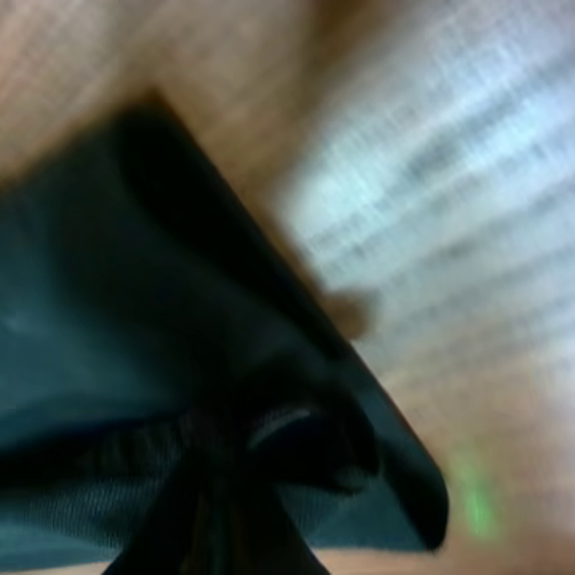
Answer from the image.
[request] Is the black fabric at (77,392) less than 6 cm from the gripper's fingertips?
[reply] yes
